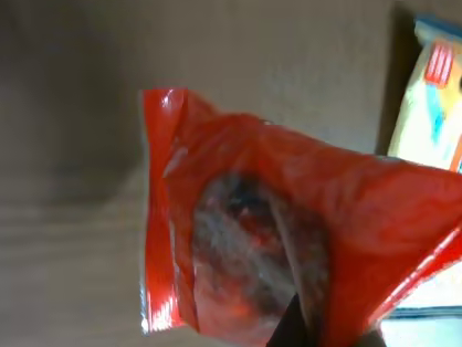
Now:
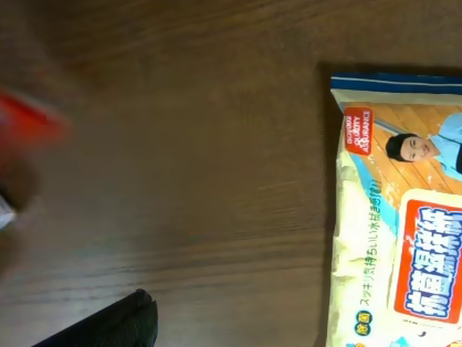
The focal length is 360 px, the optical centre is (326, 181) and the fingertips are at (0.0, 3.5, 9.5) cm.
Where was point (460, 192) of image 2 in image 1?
out of view
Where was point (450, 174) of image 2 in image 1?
out of view
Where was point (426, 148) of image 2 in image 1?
out of view
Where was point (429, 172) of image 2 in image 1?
out of view
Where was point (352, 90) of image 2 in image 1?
[435, 28]
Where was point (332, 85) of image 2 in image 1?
[417, 22]
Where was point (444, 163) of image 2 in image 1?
out of view
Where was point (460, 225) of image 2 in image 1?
out of view
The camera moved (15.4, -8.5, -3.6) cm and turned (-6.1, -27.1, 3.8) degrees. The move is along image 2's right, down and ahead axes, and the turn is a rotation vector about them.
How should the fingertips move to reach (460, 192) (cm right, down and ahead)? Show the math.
Same point in image 1: out of view, so can't triangulate
Estimated depth ≈ 20.6 cm
Right of the camera = (x - centre x) * depth / focal length = (460 - 326) * 20.6 / 360 = 7.7 cm
Down from the camera = (y - centre y) * depth / focal length = (192 - 181) * 20.6 / 360 = 0.6 cm
Offset = (right, down, depth) - fingertips = (7.7, 0.6, 20.6) - (0.0, 3.5, 9.5) = (7.7, -2.9, 11.1) cm
Between the fingers? no
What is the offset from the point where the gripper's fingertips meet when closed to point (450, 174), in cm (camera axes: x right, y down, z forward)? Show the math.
Same point in image 1: out of view, so can't triangulate
Estimated depth ≈ 20.3 cm
Right of the camera = (x - centre x) * depth / focal length = (450 - 326) * 20.3 / 360 = 7.0 cm
Down from the camera = (y - centre y) * depth / focal length = (174 - 181) * 20.3 / 360 = -0.4 cm
Offset = (right, down, depth) - fingertips = (7.0, -0.4, 20.3) - (0.0, 3.5, 9.5) = (7.0, -3.9, 10.8) cm
Between the fingers? no
